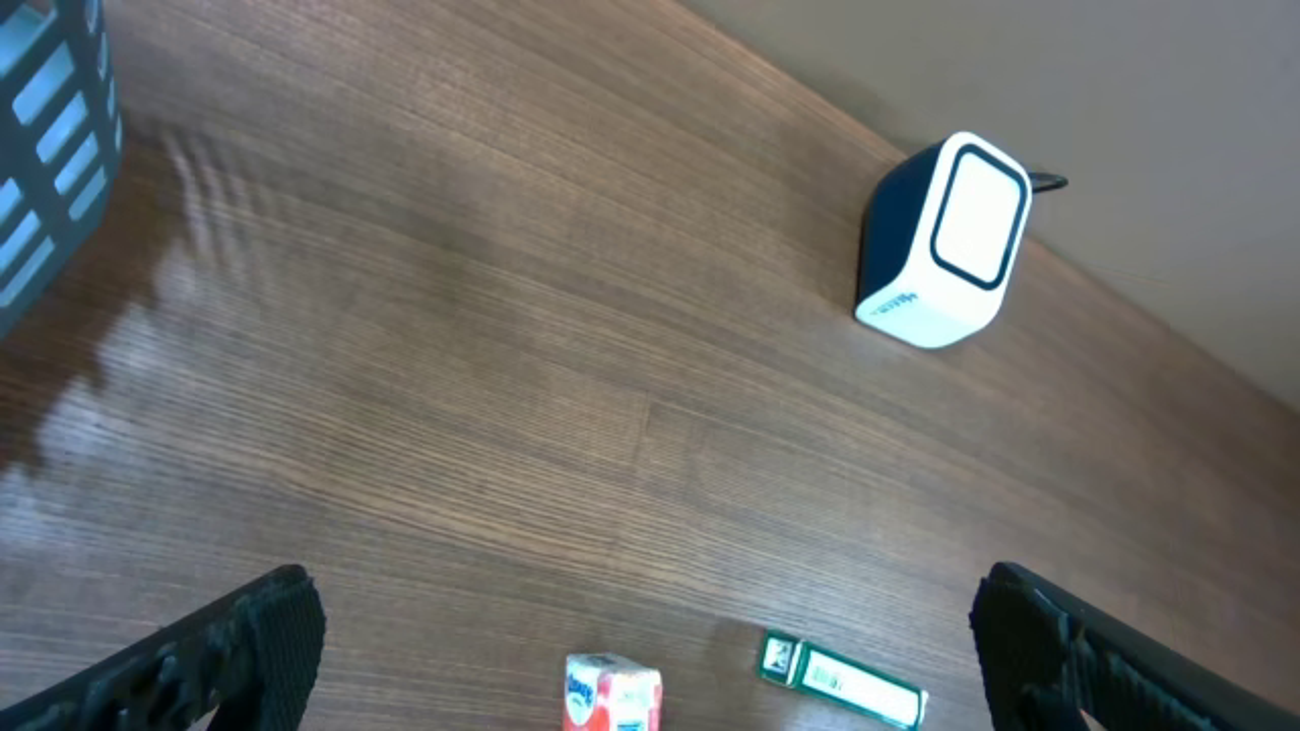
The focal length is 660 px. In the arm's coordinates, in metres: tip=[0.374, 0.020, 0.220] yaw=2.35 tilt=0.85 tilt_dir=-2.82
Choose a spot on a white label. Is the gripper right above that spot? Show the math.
White label: pixel (833, 677)
Where the gripper would land: (413, 568)
Error right in the picture ≈ 0.222 m
Error up in the picture ≈ -0.055 m
Picture right, in the arm's axes = (cos(yaw), sin(yaw)) = (cos(2.35), sin(2.35)) = (-0.703, 0.711)
Picture up, in the arm's axes = (-sin(yaw), cos(yaw)) = (-0.711, -0.703)
Move = error right * picture right + error up * picture up = 0.222 * (-0.703, 0.711) + (-0.055) * (-0.711, -0.703) = (-0.117, 0.197) m
Goal = tip + move = (0.374, 0.020) + (-0.117, 0.197) = (0.257, 0.217) m
Length of the move = sqrt((-0.117)^2 + 0.197^2) = 0.229 m
Lined up (within 0.02 m)? 0.229 >= 0.02, so no
